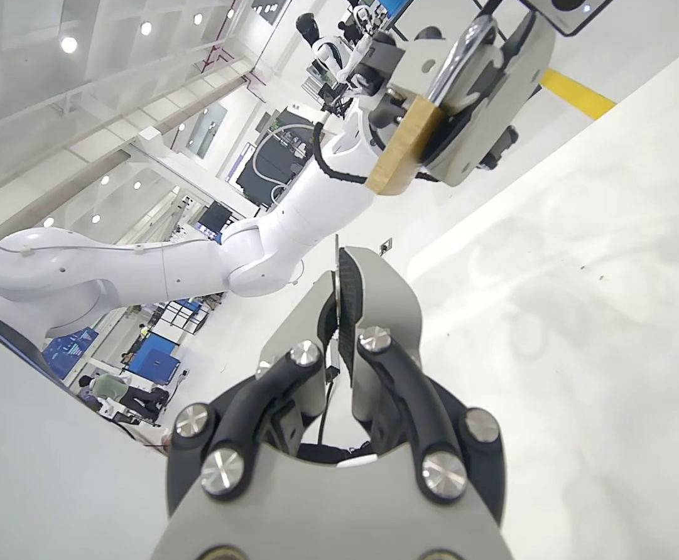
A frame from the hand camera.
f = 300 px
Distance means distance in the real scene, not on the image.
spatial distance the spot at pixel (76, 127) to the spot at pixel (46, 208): 1.33 m
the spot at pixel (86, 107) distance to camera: 3.98 m
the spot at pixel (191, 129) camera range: 5.36 m
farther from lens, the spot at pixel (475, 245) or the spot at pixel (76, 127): the spot at pixel (76, 127)
